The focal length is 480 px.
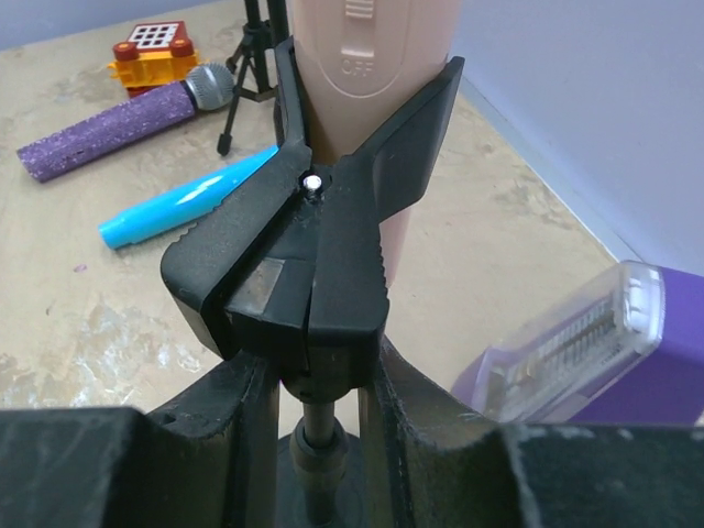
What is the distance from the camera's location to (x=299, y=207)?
0.341 feet

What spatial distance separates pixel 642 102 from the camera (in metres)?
0.400

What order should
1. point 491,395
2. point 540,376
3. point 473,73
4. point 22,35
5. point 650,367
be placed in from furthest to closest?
point 22,35 → point 473,73 → point 491,395 → point 540,376 → point 650,367

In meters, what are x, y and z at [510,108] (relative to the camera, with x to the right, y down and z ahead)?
(0.178, -0.176, 0.550)

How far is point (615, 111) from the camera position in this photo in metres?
0.426

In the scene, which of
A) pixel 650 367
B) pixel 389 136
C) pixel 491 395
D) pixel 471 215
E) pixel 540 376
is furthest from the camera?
pixel 471 215

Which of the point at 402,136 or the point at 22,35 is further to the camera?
the point at 22,35

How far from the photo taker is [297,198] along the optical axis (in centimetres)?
10.5

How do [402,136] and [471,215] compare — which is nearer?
[402,136]

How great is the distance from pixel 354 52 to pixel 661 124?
0.375 m

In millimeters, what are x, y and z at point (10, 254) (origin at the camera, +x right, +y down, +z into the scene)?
(-323, -9, 429)

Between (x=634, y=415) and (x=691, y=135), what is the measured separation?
0.276 meters

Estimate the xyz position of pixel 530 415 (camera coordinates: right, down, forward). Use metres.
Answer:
(0.087, 0.074, 0.237)

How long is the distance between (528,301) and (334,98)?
330mm

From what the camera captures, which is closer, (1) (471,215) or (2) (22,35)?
(1) (471,215)

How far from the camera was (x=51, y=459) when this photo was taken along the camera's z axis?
0.098 ft

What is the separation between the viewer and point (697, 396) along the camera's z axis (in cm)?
17.6

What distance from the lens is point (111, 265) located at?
1.387 feet

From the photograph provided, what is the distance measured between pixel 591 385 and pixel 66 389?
0.358 meters

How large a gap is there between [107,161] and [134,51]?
5.26 inches

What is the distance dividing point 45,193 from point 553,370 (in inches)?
19.59

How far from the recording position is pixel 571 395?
20.4 centimetres

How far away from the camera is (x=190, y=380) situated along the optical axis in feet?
1.182
